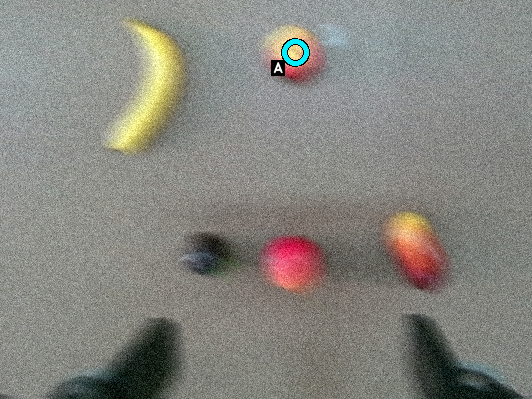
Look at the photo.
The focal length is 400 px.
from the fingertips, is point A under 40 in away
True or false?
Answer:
true
